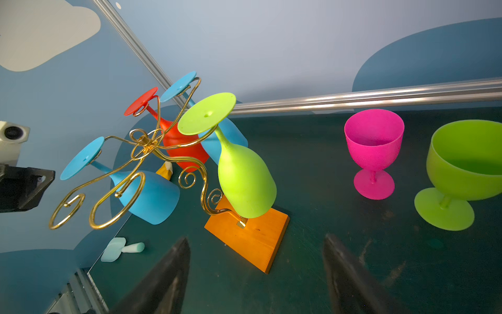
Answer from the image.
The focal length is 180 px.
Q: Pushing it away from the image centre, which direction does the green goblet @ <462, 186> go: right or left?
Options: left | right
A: right
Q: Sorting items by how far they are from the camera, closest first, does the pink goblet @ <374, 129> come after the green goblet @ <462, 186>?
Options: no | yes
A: yes
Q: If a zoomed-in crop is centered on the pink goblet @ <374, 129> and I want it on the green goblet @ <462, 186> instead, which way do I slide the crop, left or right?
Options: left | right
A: right
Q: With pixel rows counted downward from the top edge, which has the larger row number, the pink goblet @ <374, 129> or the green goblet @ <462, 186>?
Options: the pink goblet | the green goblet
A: the green goblet
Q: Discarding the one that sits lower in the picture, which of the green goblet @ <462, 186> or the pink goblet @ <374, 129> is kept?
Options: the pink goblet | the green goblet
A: the pink goblet
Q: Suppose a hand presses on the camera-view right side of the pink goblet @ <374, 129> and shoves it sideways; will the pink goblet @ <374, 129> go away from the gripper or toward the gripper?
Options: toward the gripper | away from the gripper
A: toward the gripper
